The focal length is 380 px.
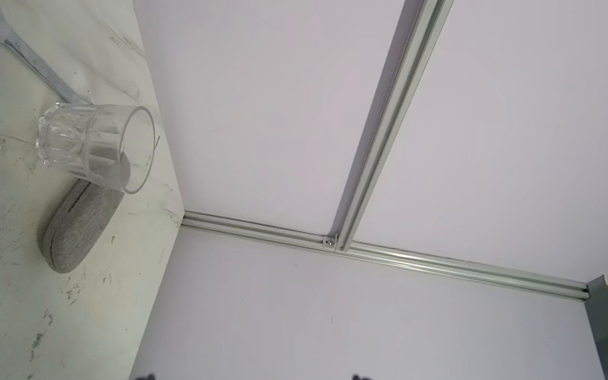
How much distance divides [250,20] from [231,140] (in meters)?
0.238

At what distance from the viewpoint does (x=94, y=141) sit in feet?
1.087

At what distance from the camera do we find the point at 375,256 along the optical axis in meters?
0.925

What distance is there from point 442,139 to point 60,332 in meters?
0.600

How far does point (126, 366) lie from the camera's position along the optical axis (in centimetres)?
66.3

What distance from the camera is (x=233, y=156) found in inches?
29.31

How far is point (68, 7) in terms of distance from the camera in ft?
1.172

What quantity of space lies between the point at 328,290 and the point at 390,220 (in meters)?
0.207

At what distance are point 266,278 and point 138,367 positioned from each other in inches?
12.55

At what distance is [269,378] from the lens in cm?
78.2

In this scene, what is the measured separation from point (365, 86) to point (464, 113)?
148 millimetres

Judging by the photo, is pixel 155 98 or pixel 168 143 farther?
pixel 168 143

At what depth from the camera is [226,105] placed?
2.101 feet

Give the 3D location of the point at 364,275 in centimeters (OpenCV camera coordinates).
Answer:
(13.6, 18.7, 92.0)

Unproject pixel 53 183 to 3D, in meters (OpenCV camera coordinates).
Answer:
(-0.265, -0.006, 0.376)

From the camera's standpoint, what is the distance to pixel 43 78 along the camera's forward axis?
0.334 metres

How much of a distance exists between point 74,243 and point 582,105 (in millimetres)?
665

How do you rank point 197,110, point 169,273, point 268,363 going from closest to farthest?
point 197,110
point 268,363
point 169,273

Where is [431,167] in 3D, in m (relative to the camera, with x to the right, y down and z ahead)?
(0.216, -0.037, 0.696)

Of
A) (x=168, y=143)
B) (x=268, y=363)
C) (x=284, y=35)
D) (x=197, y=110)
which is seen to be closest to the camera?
(x=284, y=35)

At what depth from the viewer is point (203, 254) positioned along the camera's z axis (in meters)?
0.891

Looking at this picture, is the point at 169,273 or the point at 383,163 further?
the point at 169,273
